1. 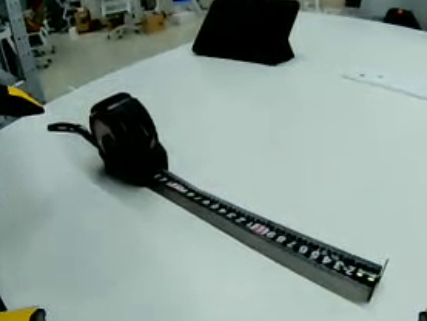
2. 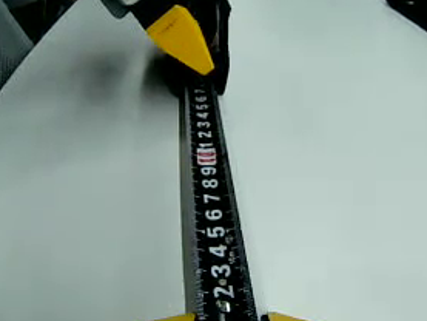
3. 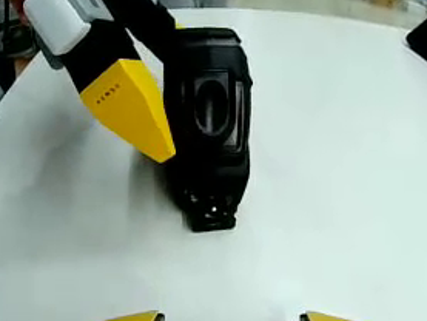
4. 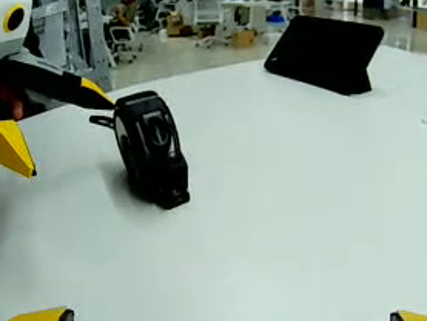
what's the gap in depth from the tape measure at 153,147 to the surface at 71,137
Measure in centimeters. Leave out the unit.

15.4

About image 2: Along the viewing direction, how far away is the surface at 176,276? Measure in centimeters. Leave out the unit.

14.6

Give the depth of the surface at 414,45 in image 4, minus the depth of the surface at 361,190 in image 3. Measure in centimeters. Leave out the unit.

379.9

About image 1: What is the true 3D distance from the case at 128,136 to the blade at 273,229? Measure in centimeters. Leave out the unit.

16.4

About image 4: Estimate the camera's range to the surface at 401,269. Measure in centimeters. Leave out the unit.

19.6

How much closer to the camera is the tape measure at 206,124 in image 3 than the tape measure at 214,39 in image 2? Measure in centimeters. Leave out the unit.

6.3

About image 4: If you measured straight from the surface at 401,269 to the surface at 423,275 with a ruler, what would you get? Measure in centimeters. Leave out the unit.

1.8

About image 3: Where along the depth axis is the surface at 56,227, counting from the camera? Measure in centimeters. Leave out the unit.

17.6

